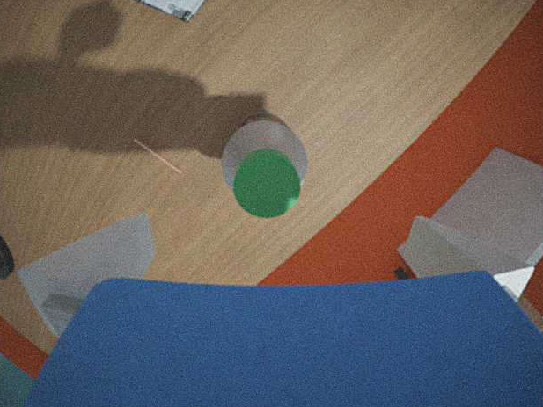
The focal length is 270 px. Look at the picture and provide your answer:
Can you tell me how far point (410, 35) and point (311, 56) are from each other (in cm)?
10.1

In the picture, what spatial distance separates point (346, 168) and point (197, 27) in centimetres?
18.2

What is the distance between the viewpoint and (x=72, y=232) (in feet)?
0.831

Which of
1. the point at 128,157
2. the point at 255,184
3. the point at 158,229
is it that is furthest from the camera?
the point at 158,229

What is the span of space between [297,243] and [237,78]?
167 mm

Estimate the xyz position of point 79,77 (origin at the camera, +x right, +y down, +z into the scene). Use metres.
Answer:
(-0.180, -0.120, 0.188)

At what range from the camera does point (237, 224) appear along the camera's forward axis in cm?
25.9

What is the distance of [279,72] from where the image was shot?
0.204m

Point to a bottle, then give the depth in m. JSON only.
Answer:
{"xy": [265, 168], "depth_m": 0.115}

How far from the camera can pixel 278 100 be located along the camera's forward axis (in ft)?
0.701

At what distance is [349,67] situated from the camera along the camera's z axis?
204 millimetres

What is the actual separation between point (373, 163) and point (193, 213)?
179 mm

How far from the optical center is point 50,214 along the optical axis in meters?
0.242

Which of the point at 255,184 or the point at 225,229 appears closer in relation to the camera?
the point at 255,184

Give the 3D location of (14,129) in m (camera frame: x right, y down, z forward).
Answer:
(-0.293, -0.086, 0.197)

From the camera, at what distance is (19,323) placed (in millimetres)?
330

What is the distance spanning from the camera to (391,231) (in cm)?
127.5

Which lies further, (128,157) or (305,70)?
(128,157)
